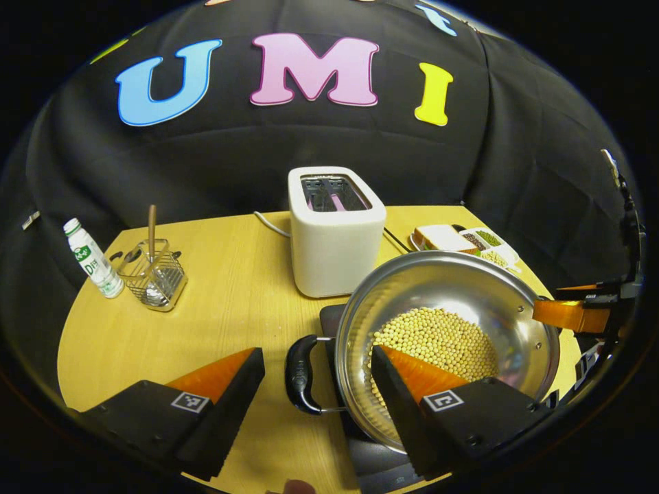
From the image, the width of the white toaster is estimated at 0.11 metres.
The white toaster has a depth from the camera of 0.31 metres.
